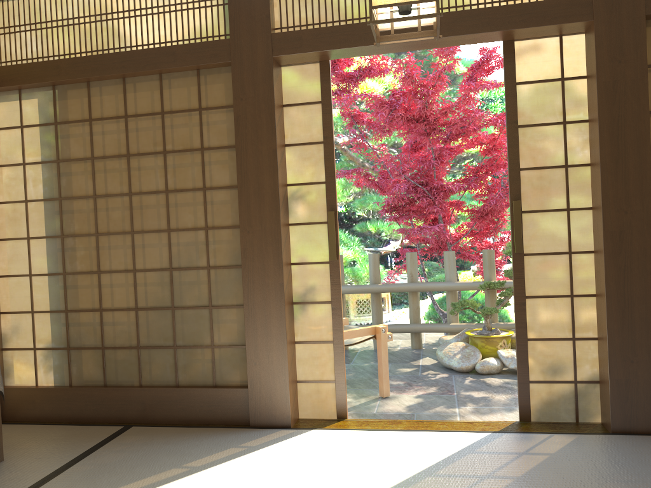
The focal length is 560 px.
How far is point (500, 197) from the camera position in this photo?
6.00 metres

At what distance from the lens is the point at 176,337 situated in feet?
11.9

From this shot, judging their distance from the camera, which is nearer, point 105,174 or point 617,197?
point 617,197

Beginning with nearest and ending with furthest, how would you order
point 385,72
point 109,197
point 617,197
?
point 617,197, point 109,197, point 385,72

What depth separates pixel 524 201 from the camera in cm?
330

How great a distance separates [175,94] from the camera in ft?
11.7

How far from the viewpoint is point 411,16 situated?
1.78 m

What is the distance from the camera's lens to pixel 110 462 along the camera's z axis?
2.98 meters

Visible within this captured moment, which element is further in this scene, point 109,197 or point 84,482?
point 109,197

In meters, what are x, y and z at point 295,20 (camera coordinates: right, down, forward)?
(-0.18, -1.35, 3.42)

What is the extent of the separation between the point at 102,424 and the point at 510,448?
2.51m

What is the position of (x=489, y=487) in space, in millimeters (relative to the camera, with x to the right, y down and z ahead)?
(721, 1069, 2473)

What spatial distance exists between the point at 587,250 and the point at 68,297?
3272mm

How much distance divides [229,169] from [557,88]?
2003mm

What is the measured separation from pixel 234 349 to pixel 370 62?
4.25 meters

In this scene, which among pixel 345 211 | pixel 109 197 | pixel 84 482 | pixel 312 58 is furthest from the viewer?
pixel 345 211

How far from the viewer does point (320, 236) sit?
353 cm

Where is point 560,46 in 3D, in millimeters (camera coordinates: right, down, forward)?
(1348, -1132, 3234)

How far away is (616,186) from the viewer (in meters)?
3.01

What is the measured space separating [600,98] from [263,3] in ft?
6.51

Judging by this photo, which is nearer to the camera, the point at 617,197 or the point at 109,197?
the point at 617,197

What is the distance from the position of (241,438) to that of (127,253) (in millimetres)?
1394

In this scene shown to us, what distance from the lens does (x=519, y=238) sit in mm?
3251
